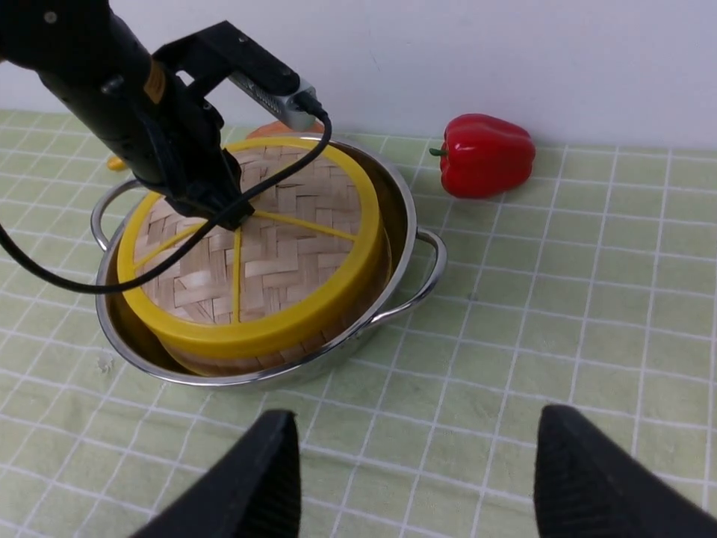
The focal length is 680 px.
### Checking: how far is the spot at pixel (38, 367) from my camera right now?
approx. 64.7 cm

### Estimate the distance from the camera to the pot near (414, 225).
approx. 55.2 cm

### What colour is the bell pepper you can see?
Red

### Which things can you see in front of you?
Robot gripper with a cable, metal pan, round woven item, bell pepper, checked tablecloth, wall

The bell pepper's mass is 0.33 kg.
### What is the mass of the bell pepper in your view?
0.33 kg

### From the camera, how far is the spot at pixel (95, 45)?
approx. 34.6 cm

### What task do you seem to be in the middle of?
A robot gripper seems to be handling a round woven item in a metal pan.

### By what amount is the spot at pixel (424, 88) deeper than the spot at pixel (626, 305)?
approx. 14.4 cm

